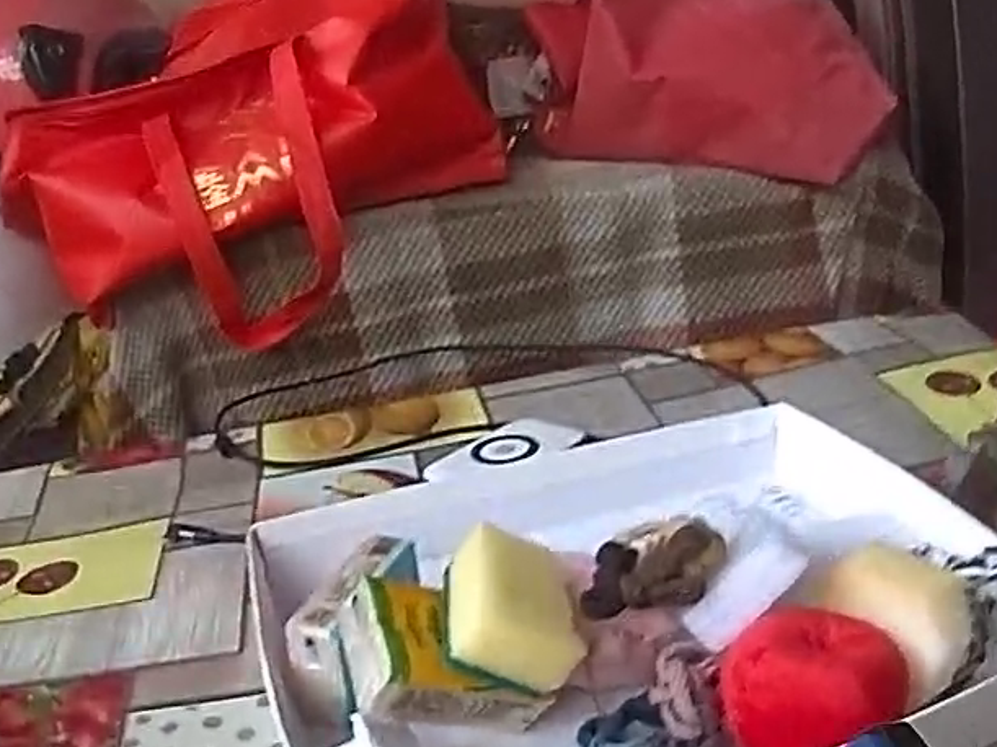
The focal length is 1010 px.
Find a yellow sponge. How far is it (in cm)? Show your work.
Position in the image: (513, 607)
Endpoints: (446, 582), (587, 642)
Size in pixels = sqrt((587 - 446)**2 + (642 - 582)**2) = 153 px
Real size ~ 5.5 cm
Depth = focal length * real size / size in pixels = 1010 * 5.5 / 153 = 36.3 cm
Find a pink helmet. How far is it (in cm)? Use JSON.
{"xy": [39, 53], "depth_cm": 80.1}
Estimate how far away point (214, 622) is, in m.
0.496
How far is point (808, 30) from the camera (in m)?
0.721
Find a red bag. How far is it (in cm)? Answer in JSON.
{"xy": [252, 142], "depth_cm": 75.0}
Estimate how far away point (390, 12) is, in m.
0.739
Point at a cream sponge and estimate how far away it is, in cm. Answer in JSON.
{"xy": [896, 599], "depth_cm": 33.4}
